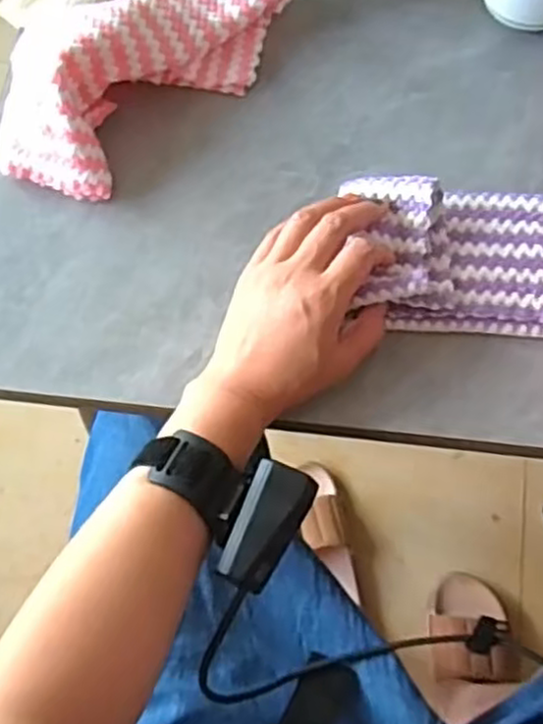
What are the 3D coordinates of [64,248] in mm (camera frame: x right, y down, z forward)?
(-153, -84, 522)

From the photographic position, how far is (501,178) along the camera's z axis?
51.3cm

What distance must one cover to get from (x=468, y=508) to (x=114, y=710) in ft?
2.534

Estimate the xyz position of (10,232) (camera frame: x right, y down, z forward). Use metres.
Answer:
(-0.195, -0.097, 0.526)

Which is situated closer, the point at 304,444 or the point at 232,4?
the point at 232,4

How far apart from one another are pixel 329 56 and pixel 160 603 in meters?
0.409

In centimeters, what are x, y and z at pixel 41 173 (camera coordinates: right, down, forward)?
(-17.0, -14.0, 52.1)

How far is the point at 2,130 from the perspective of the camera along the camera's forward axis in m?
0.529

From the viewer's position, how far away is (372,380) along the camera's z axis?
1.581 feet

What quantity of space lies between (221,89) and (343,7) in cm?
11.9

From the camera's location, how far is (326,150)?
527 mm

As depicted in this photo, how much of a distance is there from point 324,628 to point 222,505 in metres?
0.184

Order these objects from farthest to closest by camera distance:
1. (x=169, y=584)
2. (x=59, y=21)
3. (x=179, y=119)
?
(x=179, y=119) → (x=59, y=21) → (x=169, y=584)

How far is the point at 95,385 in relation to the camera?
1.598 feet

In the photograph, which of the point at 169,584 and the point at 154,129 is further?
the point at 154,129

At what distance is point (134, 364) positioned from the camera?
49.1cm

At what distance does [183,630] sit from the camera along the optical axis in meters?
0.515

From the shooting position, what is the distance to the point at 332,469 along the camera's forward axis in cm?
107.9

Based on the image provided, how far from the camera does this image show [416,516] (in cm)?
104.9

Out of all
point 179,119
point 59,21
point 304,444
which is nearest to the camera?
point 59,21

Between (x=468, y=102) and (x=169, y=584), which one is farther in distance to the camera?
(x=468, y=102)

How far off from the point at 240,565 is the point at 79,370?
0.591 feet
